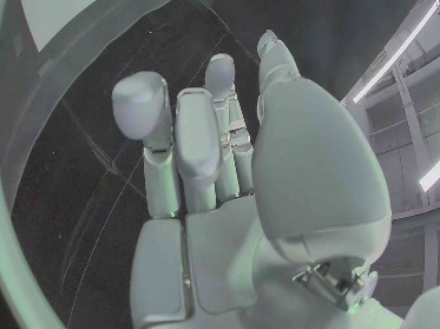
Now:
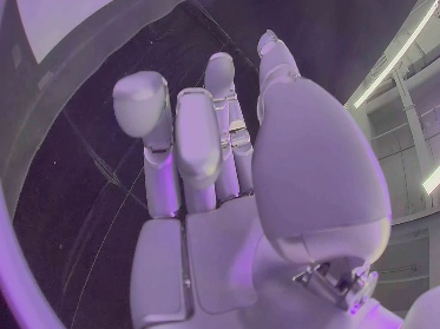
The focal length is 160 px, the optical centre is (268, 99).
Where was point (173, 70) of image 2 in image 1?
[173, 59]
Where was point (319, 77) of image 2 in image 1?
[318, 74]
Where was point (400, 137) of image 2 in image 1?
[398, 133]
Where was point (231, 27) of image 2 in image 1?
[231, 18]
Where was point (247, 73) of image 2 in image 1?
[246, 65]
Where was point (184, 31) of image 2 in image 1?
[184, 21]
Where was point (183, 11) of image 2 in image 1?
[182, 1]
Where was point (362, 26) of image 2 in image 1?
[362, 21]
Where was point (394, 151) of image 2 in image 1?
[392, 148]
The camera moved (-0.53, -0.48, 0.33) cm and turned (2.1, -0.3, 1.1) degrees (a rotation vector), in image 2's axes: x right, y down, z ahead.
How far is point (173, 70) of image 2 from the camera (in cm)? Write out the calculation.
In image 1: (173, 59)
Lens distortion: too large to triangulate
Estimated depth ≈ 68.4 cm
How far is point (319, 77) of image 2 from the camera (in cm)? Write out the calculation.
In image 1: (318, 74)
Lens distortion: too large to triangulate
Estimated depth ≈ 117.5 cm
